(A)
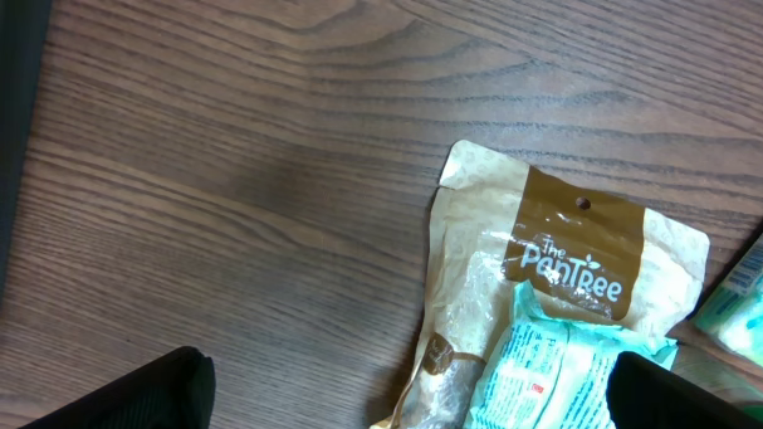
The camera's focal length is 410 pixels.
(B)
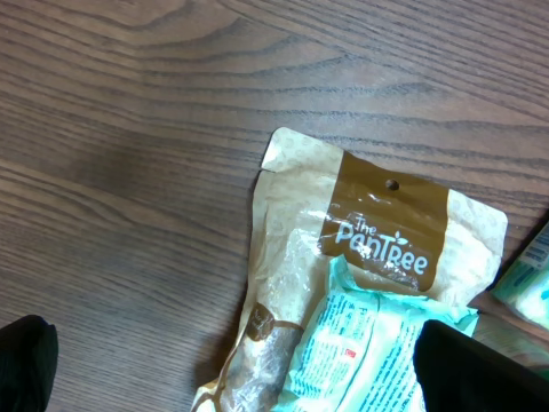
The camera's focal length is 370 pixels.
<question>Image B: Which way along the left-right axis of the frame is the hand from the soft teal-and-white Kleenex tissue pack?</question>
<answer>left</answer>
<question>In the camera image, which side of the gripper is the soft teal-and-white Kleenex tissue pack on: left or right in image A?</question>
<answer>right</answer>
